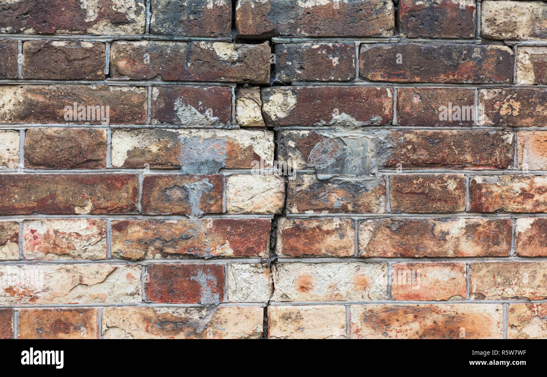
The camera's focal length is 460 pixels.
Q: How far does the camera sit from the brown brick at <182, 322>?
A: From the lens, the brown brick at <182, 322> is about 25.7in away.
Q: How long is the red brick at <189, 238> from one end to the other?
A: The maximum extent of the red brick at <189, 238> is roughly 8.7in.
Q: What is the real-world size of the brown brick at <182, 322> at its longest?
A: End to end, the brown brick at <182, 322> spans about 8.9in.
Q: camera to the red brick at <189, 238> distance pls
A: Measured from the camera, the red brick at <189, 238> is 25.6in away.
